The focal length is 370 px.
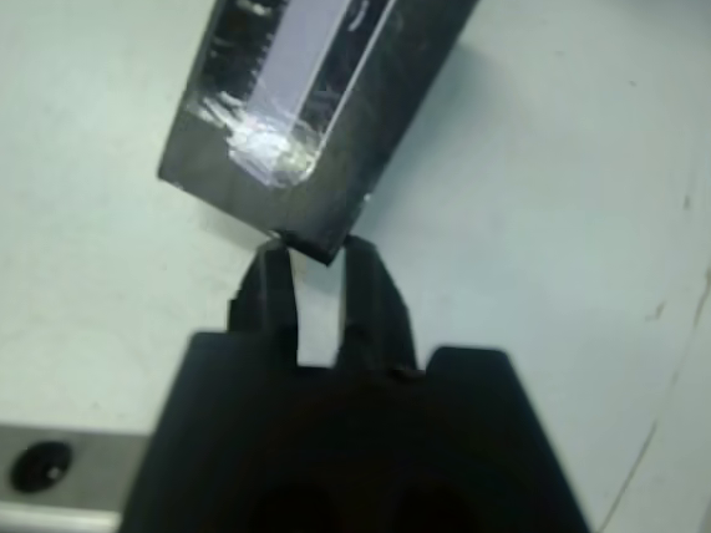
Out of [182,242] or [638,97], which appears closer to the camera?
[182,242]

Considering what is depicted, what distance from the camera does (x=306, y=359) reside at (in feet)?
0.47

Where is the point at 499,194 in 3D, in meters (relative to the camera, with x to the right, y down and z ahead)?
(0.062, -0.031, 0.163)

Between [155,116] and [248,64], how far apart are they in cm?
6.4

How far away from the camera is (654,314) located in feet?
0.58

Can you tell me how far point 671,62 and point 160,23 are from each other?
0.771 feet

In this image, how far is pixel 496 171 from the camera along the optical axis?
0.16 metres

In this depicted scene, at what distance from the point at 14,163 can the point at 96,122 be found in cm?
3.2

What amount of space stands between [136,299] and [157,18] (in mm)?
106

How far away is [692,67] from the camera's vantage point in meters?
0.19

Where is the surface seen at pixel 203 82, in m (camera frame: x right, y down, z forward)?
(-0.039, -0.047, 0.093)

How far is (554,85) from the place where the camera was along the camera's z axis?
17.1 centimetres

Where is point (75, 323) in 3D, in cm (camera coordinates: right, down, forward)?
(-10.1, 2.0, 12.5)

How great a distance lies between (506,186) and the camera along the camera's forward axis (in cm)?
16.4

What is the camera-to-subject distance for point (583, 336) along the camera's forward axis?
0.17 metres

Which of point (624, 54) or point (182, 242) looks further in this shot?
point (624, 54)

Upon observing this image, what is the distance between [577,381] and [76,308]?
0.20m

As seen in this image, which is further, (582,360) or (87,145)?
(582,360)

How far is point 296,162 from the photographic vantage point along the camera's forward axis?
3.85 inches

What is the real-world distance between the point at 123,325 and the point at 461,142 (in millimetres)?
153

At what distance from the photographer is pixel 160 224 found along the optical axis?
0.13m
